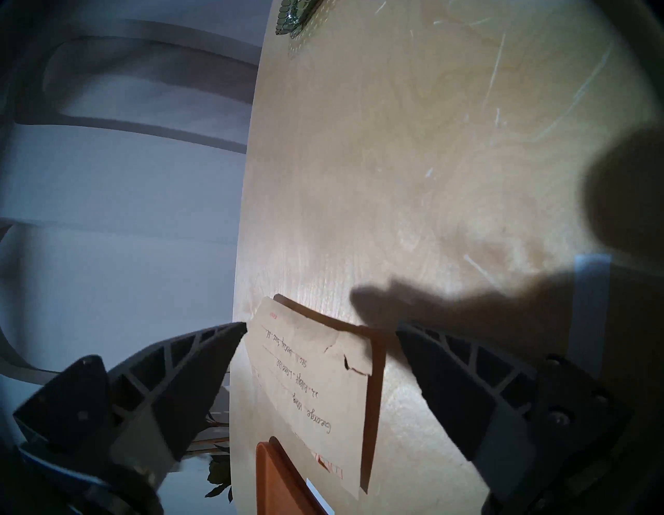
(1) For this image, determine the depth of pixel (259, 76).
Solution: About 472mm.
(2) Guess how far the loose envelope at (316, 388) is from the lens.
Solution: About 146mm.
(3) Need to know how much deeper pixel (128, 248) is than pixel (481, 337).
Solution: About 1132mm.
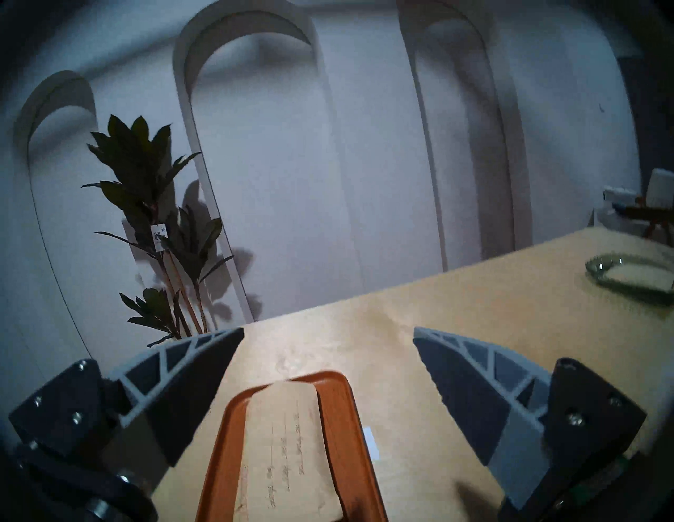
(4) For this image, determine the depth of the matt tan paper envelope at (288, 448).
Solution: About 235mm.
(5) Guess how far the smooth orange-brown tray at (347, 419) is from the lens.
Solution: About 281mm.
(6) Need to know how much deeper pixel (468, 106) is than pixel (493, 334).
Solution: About 1264mm.
